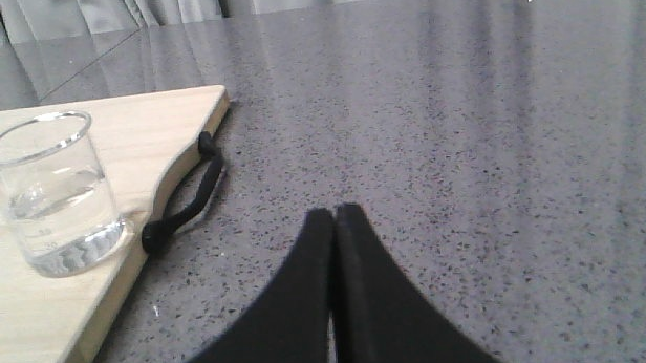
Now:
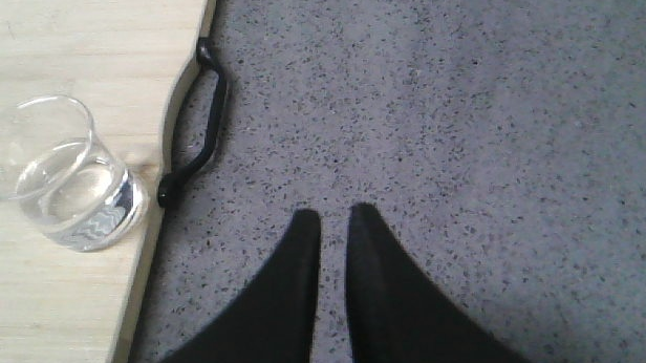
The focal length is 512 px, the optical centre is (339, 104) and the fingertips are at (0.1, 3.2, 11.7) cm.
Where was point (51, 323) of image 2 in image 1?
[9, 335]
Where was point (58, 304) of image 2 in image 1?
[20, 320]
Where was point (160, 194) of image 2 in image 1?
[145, 235]
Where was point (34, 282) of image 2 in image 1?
[1, 305]
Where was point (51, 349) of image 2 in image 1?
[3, 356]
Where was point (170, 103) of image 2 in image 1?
[167, 172]
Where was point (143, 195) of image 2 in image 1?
[127, 232]
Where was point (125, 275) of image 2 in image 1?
[95, 291]
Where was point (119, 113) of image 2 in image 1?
[120, 181]
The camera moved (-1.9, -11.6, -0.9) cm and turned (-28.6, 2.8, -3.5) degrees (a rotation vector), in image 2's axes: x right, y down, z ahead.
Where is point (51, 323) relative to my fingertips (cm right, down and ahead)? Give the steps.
Same point in image 1: (9, 335)
Lens distortion: small
Corrected for the turn = (9, 335) rotated by (28.6, -2.8, 3.5) degrees = (-5, 48)
Parallax in y = 48 − 323 = -275 px
Pixels from centre = 48 − 104 = -56 px
Depth = (focal length × move down − pixels from centre × move ahead) ÷ parallax = (512 × (-11.6) − (-56) × (-0.9)) ÷ (-275) = (-5939.2 − 50.4) ÷ (-275) = -5989.6 ÷ (-275) = 21.8 cm
Right of the camera ≈ -12.1 cm
Down from the camera ≈ 9.2 cm
From the fingertips = (right, down, depth) − fingertips = (-12.1, 9.2, 21.8) − (0.1, 3.2, 11.7) = (-12.2, 6.0, 10.1) cm
Between the fingers? no
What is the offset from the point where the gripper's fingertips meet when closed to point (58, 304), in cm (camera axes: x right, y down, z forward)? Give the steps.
Same point in image 1: (20, 320)
Lens distortion: small
Corrected for the turn = (20, 320) rotated by (28.6, -2.8, 3.5) degrees = (3, 36)
Parallax in y = 36 − 304 = -268 px
Pixels from centre = 36 − 104 = -68 px
Depth = (focal length × move down − pixels from centre × move ahead) ÷ parallax = (512 × (-11.6) − (-68) × (-0.9)) ÷ (-268) = (-5939.2 − 61.2) ÷ (-268) = -6000.4 ÷ (-268) = 22.4 cm
Right of the camera = (x − centre x) × depth ÷ focal length = (58 − 339) × 22.4 ÷ 512 = -12.3 cm
Down from the camera = (y − centre y) × depth ÷ focal length = (304 − 104) × 22.4 ÷ 512 = 8.8 cm
From the fingertips = (right, down, depth) − fingertips = (-12.3, 8.8, 22.4) − (0.1, 3.2, 11.7) = (-12.4, 5.6, 10.7) cm
Between the fingers? no
